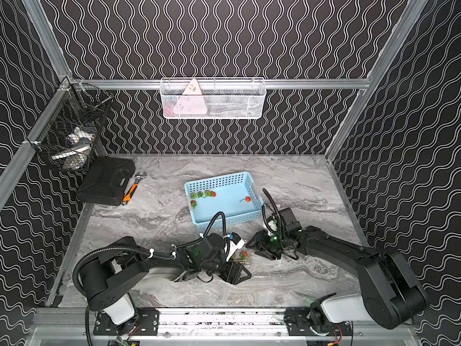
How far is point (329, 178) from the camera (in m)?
1.134
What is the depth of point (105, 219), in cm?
99.5
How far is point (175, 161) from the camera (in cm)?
120.5
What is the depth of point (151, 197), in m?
1.068
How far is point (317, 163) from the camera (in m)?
1.201
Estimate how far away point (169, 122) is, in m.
1.126
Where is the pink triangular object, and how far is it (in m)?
(192, 101), 0.875 m
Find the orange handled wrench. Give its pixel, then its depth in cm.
(139, 176), 112.5 cm
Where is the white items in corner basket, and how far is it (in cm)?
(80, 142), 88.2 cm
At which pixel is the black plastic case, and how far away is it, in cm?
(106, 180), 105.1 cm
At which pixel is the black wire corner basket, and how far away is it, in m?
(73, 120), 1.020 m
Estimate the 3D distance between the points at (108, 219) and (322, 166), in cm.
103.5
